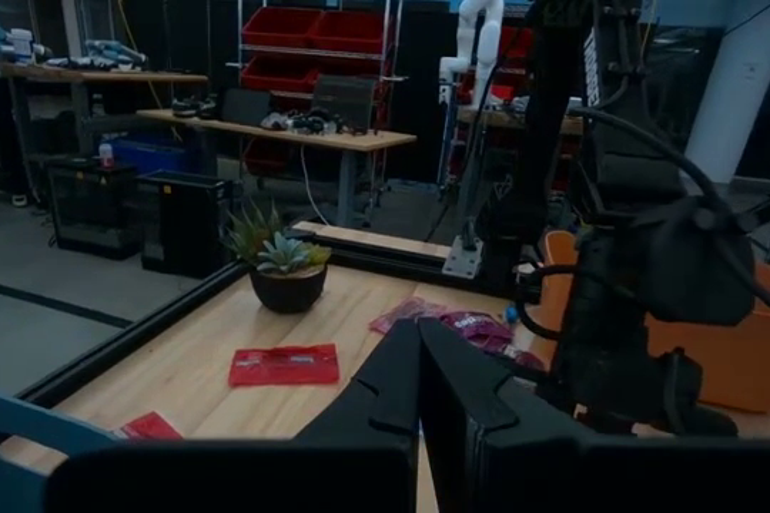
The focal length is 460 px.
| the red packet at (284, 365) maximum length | 4.3 in |
